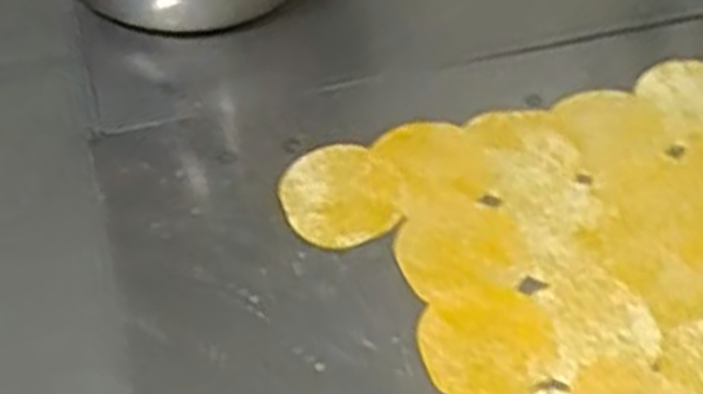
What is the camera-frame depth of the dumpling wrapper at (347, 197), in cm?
72.0
